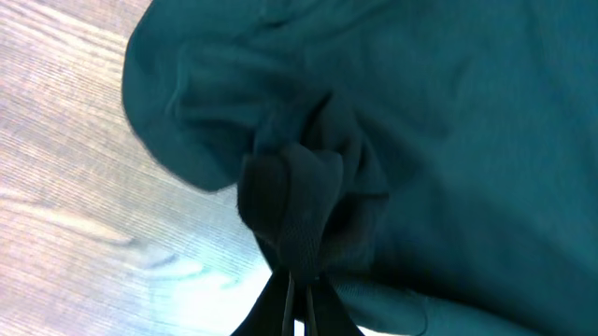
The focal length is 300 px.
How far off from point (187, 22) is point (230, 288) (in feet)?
0.742

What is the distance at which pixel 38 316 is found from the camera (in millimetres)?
285

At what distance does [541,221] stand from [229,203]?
26.5 centimetres

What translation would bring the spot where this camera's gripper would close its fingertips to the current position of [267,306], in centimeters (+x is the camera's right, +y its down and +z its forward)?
(-0.6, -0.4, -3.0)

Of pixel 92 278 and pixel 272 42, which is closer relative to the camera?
pixel 272 42

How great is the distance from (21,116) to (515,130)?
0.414m

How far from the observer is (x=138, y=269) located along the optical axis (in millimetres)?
276

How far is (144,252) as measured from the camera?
27.3 centimetres

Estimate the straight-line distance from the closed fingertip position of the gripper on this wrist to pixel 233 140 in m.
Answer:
0.161

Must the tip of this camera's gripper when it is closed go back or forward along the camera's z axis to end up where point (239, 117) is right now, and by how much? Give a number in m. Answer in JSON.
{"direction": "forward", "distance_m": 0.136}

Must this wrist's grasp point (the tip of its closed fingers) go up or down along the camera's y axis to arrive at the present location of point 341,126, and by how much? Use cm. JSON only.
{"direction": "up", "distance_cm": 6.6}

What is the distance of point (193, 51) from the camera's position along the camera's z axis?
229mm

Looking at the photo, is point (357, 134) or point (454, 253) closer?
point (357, 134)

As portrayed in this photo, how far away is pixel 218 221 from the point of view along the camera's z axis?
0.267 m

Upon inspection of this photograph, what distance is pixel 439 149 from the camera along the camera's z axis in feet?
0.794

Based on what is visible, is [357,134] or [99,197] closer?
[357,134]

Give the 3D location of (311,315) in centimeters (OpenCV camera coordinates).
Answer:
(0.2, 3.1, 6.4)

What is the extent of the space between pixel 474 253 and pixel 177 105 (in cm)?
27.5

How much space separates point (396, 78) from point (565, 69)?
129mm

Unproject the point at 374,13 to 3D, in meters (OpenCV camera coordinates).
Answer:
(0.055, -0.117, 0.226)

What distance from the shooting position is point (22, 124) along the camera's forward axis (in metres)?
0.260

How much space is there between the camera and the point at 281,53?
0.233 meters

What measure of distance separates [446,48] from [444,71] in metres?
0.017

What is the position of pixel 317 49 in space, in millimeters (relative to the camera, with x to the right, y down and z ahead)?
(13, -92, 232)

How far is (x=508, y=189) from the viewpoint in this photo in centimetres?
24.8
